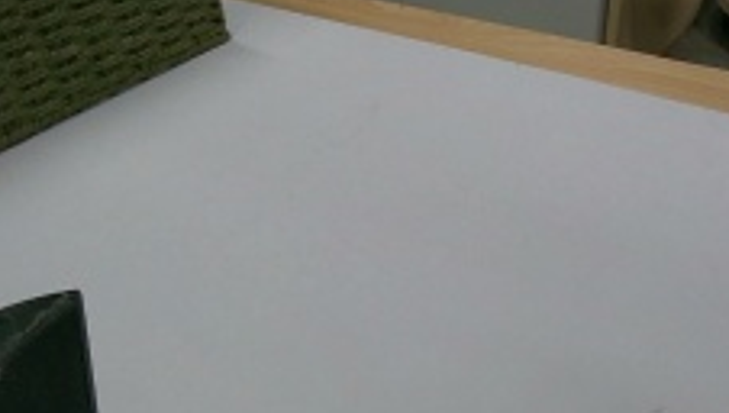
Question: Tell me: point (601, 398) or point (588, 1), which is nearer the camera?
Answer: Point (601, 398).

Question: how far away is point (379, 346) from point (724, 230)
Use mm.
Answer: 169 mm.

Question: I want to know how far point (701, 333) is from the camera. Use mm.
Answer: 270 mm.

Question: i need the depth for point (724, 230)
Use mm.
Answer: 318 mm.

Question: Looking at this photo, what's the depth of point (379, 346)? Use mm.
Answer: 283 mm.

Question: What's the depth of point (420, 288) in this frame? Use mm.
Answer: 309 mm.

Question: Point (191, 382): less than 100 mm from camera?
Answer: No.

